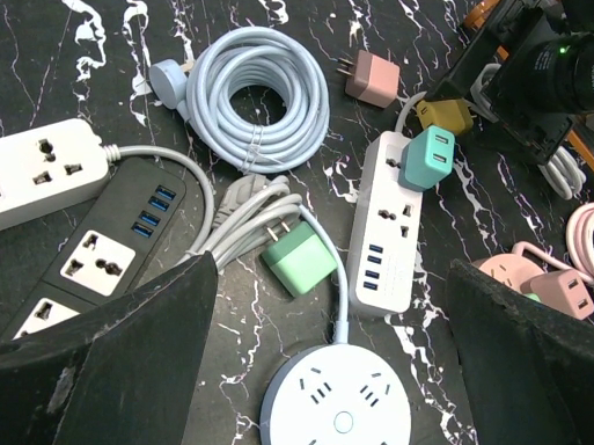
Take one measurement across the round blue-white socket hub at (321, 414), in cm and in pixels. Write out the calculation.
True size ≈ 11.1 cm
Opposite edges: (261, 414), (410, 414)
Size in pixels = 410 - 261 = 149 px
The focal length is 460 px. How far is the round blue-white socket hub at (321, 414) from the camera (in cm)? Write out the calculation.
Depth = focal length · true size / size in pixels = 460 · 11.1 / 149 = 34.3 cm
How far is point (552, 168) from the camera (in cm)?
47.5
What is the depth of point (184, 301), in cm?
12.0
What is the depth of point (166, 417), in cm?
10.8
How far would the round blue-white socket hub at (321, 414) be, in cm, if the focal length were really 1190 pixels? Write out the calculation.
Depth = focal length · true size / size in pixels = 1190 · 11.1 / 149 = 88.7 cm
